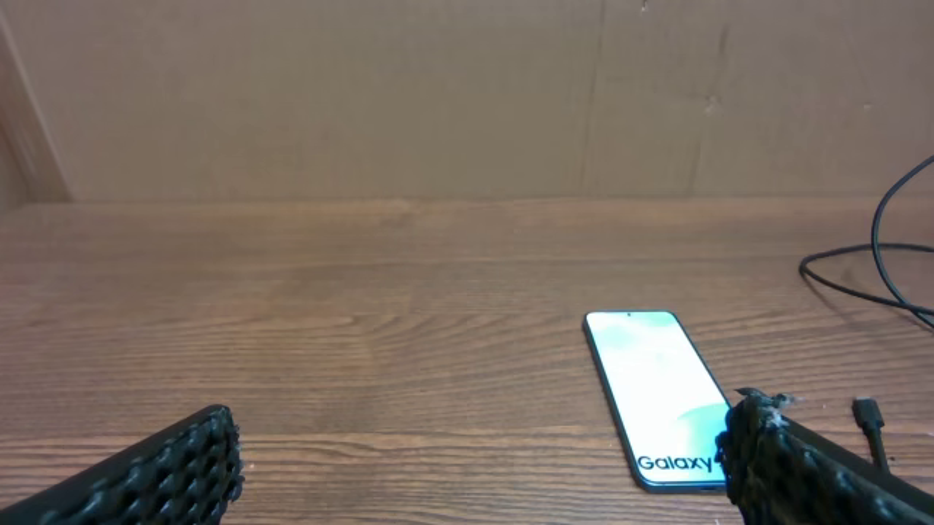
Relative to the gripper, the phone at [669, 406] is on the right.
